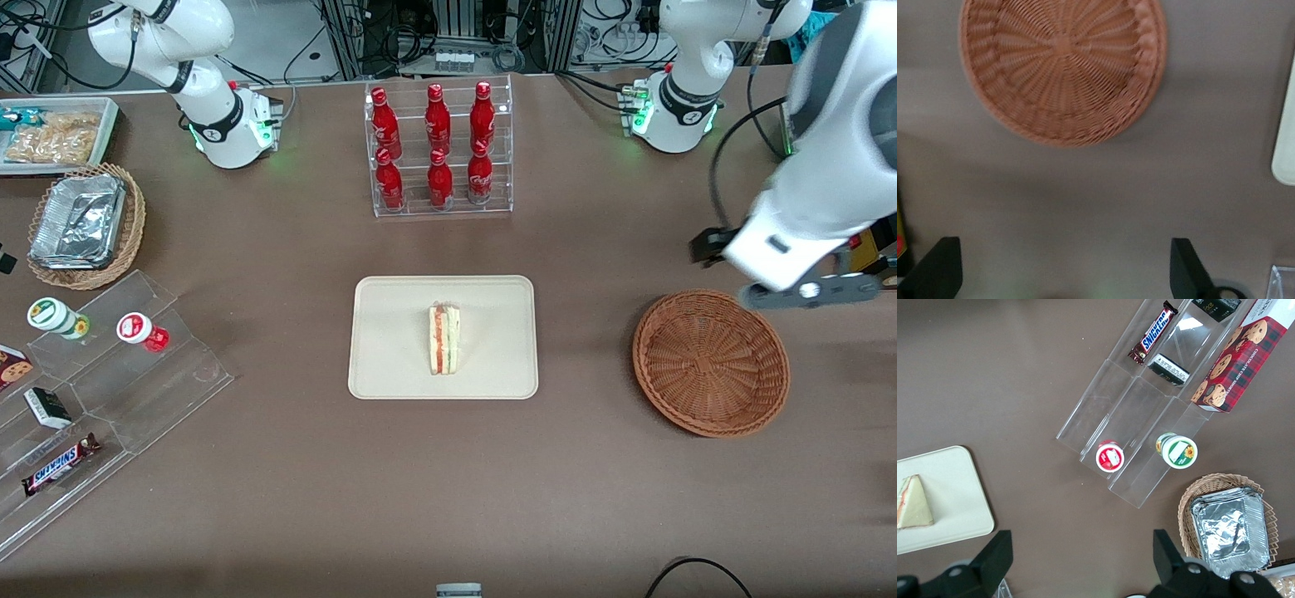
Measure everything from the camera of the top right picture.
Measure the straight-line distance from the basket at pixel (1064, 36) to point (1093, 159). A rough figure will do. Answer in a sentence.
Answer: My estimate is 21 centimeters.
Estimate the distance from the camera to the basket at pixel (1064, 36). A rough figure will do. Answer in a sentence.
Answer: It's 52 centimeters away.
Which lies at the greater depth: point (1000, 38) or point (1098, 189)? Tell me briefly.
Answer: Point (1098, 189).
